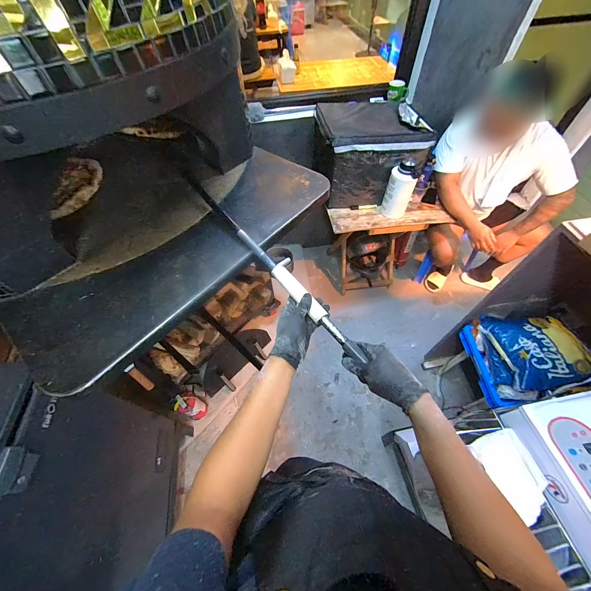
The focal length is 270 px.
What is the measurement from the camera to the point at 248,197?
2.497 ft

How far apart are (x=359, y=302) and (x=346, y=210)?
739 mm

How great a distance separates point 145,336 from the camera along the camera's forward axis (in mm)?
517

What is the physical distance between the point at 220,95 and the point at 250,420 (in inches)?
31.25

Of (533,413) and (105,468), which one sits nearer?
(533,413)

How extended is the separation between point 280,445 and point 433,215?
146.7 centimetres

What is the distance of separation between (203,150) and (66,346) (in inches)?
24.88

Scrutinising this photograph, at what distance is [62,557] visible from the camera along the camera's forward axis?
63.6 cm

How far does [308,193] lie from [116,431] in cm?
97.3

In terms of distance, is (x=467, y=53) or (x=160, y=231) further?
(x=467, y=53)

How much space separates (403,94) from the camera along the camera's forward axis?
143.4cm

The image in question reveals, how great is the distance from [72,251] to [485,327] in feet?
4.704

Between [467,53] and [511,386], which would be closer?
[511,386]

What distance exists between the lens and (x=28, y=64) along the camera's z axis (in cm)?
29.8

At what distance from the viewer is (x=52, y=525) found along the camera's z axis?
621 mm

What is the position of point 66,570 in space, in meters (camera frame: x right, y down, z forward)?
(-0.547, 0.659, 0.638)

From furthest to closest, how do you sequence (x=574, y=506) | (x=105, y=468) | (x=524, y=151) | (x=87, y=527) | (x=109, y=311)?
(x=524, y=151) > (x=105, y=468) > (x=87, y=527) > (x=574, y=506) > (x=109, y=311)

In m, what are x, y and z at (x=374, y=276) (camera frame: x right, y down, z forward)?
(0.547, -0.129, 1.840)

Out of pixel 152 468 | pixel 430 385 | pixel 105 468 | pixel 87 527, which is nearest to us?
pixel 87 527

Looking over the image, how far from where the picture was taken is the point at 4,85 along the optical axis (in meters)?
0.299

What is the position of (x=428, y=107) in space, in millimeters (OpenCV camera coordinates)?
(733, -1035, 1465)

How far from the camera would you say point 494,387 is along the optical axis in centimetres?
107.5

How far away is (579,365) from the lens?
959 mm
